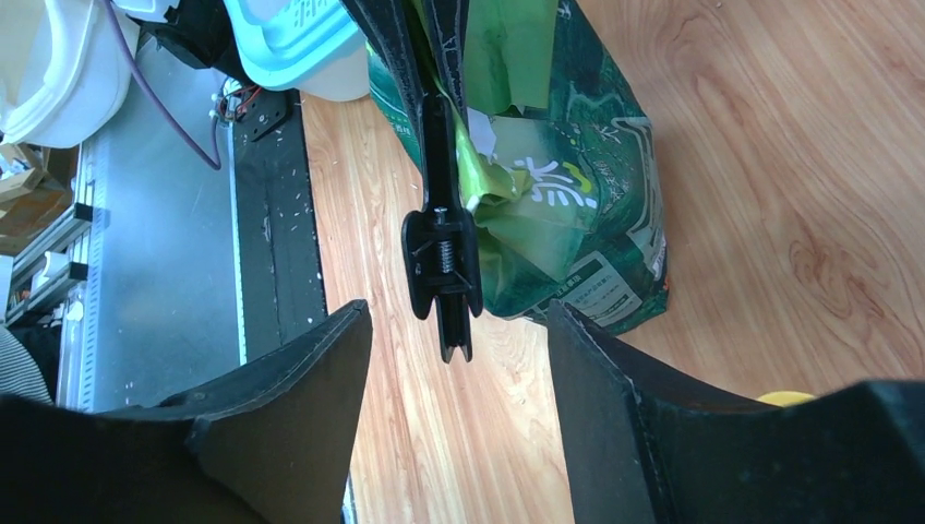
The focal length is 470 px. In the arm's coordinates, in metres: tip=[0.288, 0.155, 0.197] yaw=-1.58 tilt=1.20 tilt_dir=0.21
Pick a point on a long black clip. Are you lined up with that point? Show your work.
Long black clip: pixel (437, 229)
Going straight down, the gripper lands at: (453, 319)
Offset right in the picture ≈ 0.004 m
Offset up in the picture ≈ 0.026 m
Picture right, in the arm's axes = (cos(yaw), sin(yaw)) = (cos(-1.58), sin(-1.58)) = (-0.009, -1.000)
Picture up, in the arm's axes = (-sin(yaw), cos(yaw)) = (1.000, -0.009)
Move = offset right × picture right + offset up × picture up = 0.004 × (-0.009, -1.000) + 0.026 × (1.000, -0.009) = (0.026, -0.004) m
New position = tip + move = (0.288, 0.155) + (0.026, -0.004) = (0.314, 0.151) m
Distance to move = √(0.026² + (-0.004)²) = 0.026 m
Lined up (within 0.02 m)? 0.026 ≥ 0.02, so no
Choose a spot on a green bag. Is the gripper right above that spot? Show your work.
Green bag: pixel (560, 191)
Going straight down, the gripper lands at: (453, 319)
Offset right in the picture ≈ 0.031 m
Offset up in the picture ≈ 0.051 m
Picture right, in the arm's axes = (cos(yaw), sin(yaw)) = (cos(-1.58), sin(-1.58)) = (-0.009, -1.000)
Picture up, in the arm's axes = (-sin(yaw), cos(yaw)) = (1.000, -0.009)
Move = offset right × picture right + offset up × picture up = 0.031 × (-0.009, -1.000) + 0.051 × (1.000, -0.009) = (0.051, -0.031) m
New position = tip + move = (0.288, 0.155) + (0.051, -0.031) = (0.339, 0.124) m
Distance to move = √(0.051² + (-0.031)²) = 0.060 m
Lined up (within 0.02 m)? 0.060 ≥ 0.02, so no
